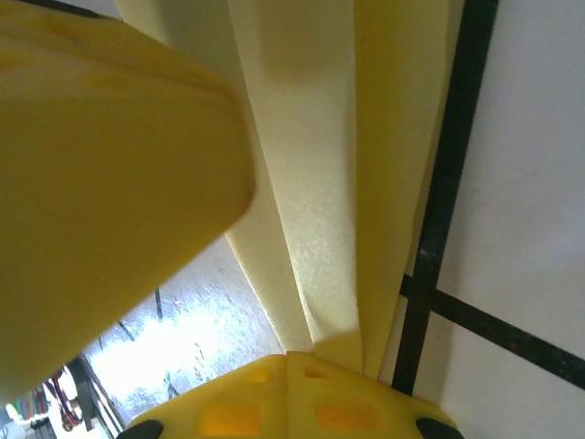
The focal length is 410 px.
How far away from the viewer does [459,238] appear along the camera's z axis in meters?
0.06

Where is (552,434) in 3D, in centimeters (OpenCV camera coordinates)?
(3.4, 2.8, 5.4)

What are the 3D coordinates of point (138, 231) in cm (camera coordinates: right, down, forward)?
(-1.7, 0.1, 4.4)

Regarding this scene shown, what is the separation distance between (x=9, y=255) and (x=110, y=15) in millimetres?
106

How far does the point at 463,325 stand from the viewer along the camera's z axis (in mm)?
59

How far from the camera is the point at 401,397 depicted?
0.07m

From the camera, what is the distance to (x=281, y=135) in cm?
7.2

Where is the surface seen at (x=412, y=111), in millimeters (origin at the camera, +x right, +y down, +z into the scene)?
(16, -14, 54)

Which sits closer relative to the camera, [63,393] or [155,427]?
[155,427]

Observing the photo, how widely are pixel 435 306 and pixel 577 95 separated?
0.109 feet

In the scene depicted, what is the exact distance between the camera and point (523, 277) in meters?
0.05

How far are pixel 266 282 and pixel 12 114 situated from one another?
6.4cm

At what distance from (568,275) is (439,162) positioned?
0.02m

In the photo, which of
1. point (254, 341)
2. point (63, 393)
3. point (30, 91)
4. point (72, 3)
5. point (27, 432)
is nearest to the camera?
point (30, 91)

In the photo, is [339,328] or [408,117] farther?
[339,328]

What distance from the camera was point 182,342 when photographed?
0.476ft

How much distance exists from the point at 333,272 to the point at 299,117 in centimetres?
2.7

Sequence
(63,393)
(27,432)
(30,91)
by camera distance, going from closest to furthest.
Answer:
(30,91)
(63,393)
(27,432)

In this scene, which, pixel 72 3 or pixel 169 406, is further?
pixel 72 3

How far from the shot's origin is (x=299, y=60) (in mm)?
64

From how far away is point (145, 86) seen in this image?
0.04 meters

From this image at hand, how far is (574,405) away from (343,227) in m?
0.04

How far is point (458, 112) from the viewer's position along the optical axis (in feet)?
0.17
